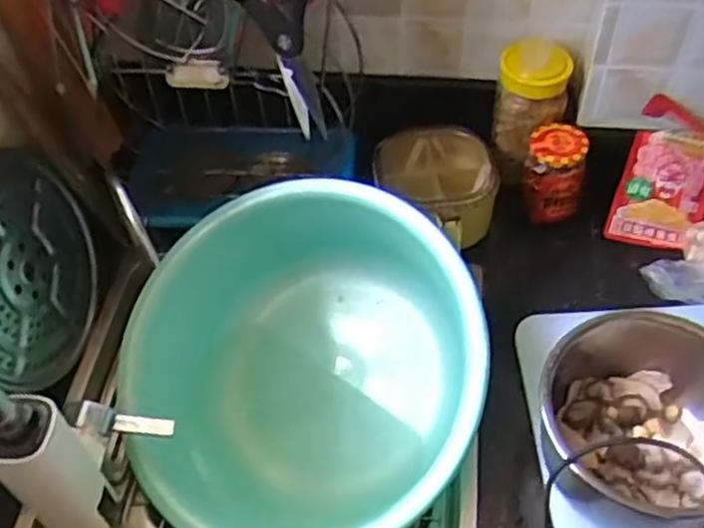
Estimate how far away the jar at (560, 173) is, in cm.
90.0
